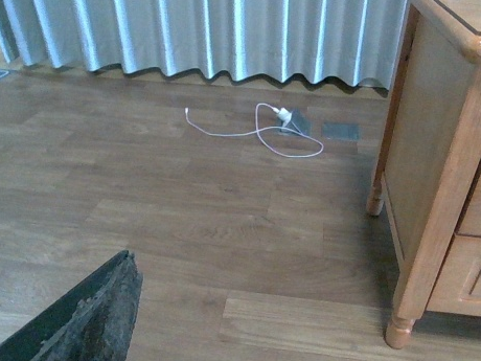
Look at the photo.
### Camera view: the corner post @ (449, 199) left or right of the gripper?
right

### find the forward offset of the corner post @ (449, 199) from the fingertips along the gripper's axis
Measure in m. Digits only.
0.338

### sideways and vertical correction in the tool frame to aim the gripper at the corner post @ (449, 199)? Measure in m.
0.208 to the right, 0.195 down

